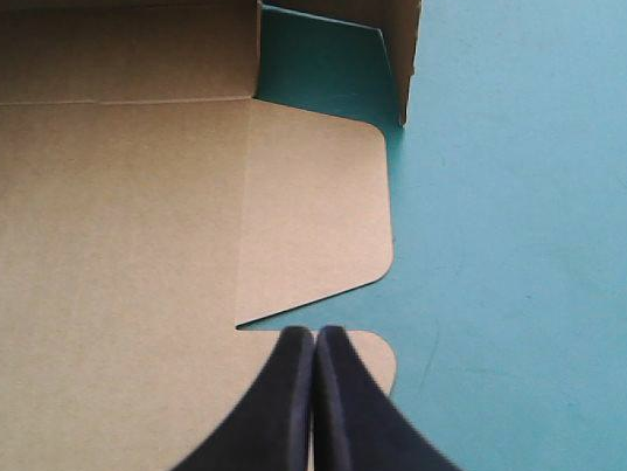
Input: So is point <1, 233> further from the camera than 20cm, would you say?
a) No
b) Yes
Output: b
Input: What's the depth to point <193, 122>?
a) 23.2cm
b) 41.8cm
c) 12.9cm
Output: b
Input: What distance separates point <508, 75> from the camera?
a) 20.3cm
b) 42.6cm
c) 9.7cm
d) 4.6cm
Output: b
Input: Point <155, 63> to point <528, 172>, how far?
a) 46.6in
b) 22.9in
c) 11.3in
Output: c
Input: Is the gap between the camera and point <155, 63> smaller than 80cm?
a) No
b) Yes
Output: b
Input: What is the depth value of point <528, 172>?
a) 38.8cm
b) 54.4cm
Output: a
